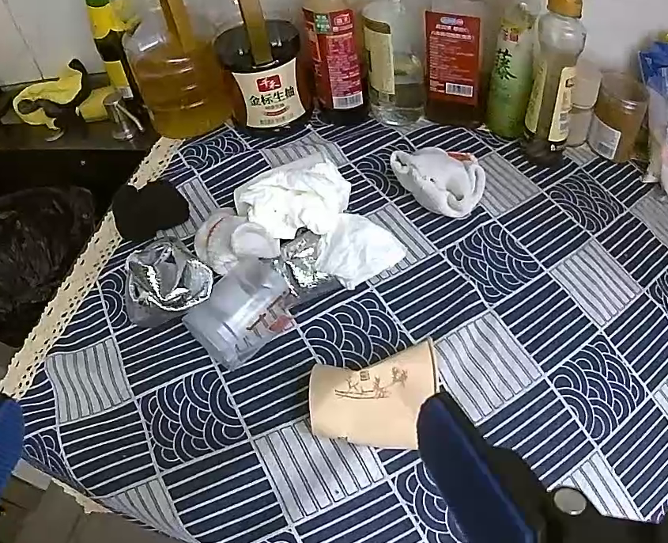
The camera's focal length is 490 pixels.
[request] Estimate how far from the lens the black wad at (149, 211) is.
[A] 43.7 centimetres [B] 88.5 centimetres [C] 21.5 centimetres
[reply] A
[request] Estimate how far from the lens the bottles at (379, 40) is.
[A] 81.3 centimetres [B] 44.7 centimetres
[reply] B
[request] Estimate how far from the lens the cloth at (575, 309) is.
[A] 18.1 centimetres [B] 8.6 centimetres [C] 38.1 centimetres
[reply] C
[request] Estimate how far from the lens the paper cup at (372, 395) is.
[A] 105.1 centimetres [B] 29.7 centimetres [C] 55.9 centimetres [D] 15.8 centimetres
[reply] B
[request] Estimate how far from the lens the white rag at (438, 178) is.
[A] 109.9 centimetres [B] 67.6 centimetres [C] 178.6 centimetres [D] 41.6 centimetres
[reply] D
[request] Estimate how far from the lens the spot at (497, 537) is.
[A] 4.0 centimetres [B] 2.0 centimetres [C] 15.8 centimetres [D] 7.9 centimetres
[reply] D
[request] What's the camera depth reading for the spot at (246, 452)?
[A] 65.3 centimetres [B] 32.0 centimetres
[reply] B
